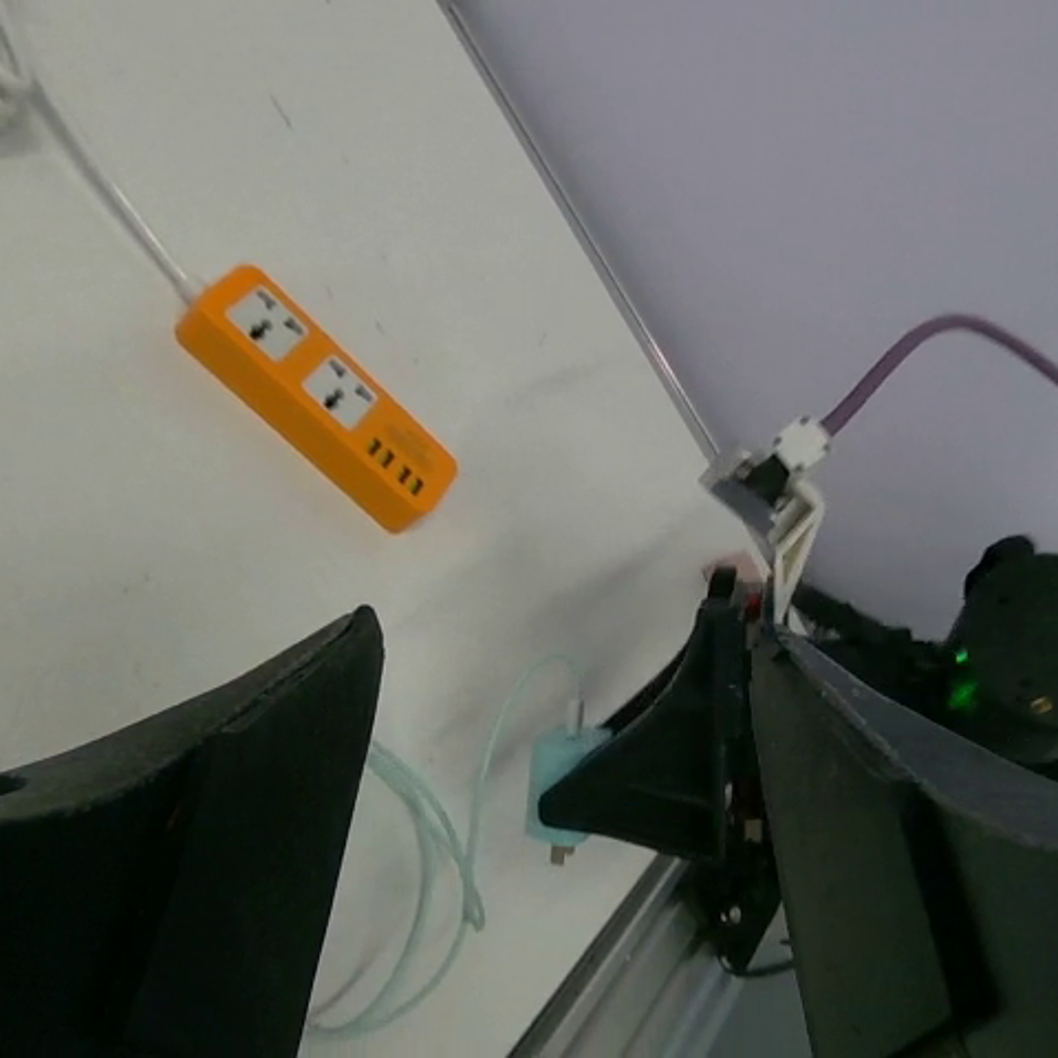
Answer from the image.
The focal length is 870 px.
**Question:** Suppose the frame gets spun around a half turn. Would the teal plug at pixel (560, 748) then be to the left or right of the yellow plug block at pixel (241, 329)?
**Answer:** left

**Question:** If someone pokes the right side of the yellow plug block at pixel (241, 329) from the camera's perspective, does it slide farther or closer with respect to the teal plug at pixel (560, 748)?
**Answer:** farther

